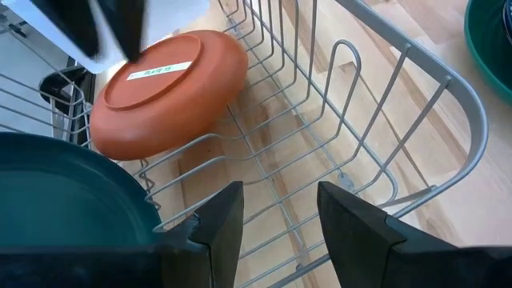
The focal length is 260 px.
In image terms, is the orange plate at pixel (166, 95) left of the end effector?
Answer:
yes
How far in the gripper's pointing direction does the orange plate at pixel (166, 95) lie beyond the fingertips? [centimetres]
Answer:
12.5 centimetres
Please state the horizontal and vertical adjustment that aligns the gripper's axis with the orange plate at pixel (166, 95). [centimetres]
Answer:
8.9 centimetres left, 2.1 centimetres up
